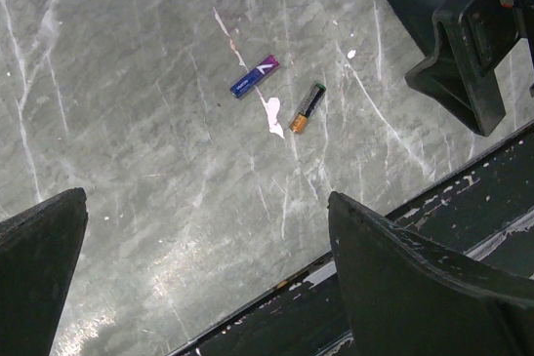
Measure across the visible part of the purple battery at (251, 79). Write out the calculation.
Real size ~ 4.3 cm
Endpoints: (233, 95), (276, 59)
Size in the image = sqrt((276 - 233)**2 + (95 - 59)**2) = 56 px
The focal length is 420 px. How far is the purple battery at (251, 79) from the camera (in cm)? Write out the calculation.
Distance from the camera = focal length * real size / size in the image = 420 * 4.3 / 56 = 32.2 cm
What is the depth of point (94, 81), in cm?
31.1
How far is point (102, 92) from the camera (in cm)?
31.3
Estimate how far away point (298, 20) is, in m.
0.336
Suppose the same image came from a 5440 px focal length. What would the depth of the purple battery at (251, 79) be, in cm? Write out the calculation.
Distance from the camera = focal length * real size / size in the image = 5440 * 4.3 / 56 = 417.7 cm
